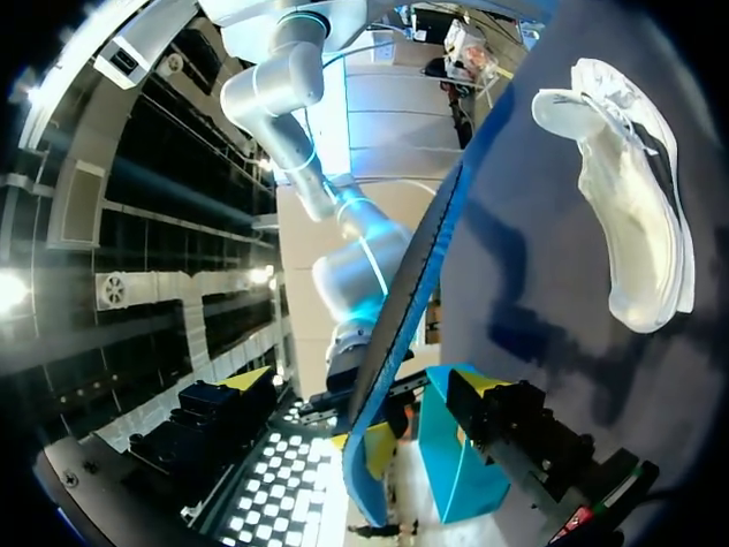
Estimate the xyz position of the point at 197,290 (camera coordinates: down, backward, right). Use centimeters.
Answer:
(32.4, -402.9, -332.6)

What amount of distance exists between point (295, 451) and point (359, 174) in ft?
21.590

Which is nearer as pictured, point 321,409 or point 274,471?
point 321,409

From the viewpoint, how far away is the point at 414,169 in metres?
2.112

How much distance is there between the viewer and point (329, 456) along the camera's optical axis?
4.960 m

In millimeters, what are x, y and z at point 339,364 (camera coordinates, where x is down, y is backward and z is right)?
(101, -257, -28)

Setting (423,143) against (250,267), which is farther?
(250,267)

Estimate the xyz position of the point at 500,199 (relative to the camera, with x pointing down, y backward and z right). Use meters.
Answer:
(-0.166, -0.467, 0.303)

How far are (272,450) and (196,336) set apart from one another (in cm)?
374.8

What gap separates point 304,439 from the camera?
17.963ft

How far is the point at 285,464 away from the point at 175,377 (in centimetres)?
355.2

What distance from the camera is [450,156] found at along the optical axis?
2.117 m

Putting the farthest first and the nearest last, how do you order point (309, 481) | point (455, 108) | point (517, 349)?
point (309, 481), point (455, 108), point (517, 349)

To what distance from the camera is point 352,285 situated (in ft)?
1.149

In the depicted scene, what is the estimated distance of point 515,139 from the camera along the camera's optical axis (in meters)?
0.360

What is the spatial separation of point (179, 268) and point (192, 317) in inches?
38.76

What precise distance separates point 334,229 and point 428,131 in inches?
54.67

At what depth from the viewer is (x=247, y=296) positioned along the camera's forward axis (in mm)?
5660

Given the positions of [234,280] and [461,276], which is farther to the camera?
[234,280]

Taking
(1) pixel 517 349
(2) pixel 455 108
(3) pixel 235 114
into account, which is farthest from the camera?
(2) pixel 455 108

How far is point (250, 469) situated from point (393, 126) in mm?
7420

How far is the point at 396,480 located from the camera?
431.5cm

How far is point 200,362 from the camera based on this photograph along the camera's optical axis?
3.903 metres
